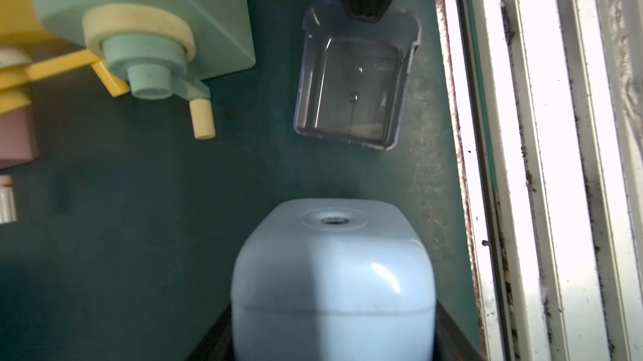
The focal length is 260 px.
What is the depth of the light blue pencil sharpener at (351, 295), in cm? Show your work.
True size ≈ 5.5 cm
Edges: (230, 295), (435, 295)
Apparent size = 435 - 230 = 205 px
Depth = focal length * true size / apparent size = 260 * 5.5 / 205 = 7.0 cm
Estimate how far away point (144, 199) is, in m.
0.158
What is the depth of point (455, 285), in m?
0.140
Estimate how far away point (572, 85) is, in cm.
14.0
